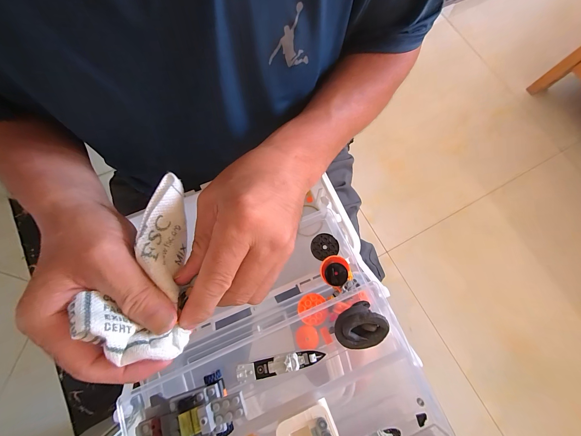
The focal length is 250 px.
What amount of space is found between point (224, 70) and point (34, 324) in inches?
8.38

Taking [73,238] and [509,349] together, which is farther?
[509,349]

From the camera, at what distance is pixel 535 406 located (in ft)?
2.277

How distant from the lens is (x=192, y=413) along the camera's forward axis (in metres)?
0.181

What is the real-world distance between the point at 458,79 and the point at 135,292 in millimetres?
1318

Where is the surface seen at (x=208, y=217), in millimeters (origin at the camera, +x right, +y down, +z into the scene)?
(-64, -1, 190)

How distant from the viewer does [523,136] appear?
3.204 feet

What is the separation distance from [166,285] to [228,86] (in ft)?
0.532

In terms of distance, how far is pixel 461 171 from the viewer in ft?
3.239

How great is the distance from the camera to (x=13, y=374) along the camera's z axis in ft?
2.279

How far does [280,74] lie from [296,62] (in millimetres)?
16

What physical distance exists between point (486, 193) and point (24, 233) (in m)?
1.646

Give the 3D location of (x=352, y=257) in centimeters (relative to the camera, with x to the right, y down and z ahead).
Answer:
(6.4, 4.1, 25.4)

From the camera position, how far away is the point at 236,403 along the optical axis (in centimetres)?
17.8

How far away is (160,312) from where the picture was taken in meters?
0.168

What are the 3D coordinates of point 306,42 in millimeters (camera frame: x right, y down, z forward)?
(13, -140, 197)

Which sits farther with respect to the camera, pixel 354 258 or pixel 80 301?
pixel 354 258

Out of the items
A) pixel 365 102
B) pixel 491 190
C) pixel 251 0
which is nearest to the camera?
pixel 251 0

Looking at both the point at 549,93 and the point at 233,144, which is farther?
the point at 549,93

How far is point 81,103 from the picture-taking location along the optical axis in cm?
19.4

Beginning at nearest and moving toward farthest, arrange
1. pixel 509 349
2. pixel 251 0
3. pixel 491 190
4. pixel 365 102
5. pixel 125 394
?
1. pixel 251 0
2. pixel 125 394
3. pixel 365 102
4. pixel 509 349
5. pixel 491 190

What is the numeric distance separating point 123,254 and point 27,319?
6.4 cm

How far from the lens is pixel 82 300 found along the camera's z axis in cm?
15.8
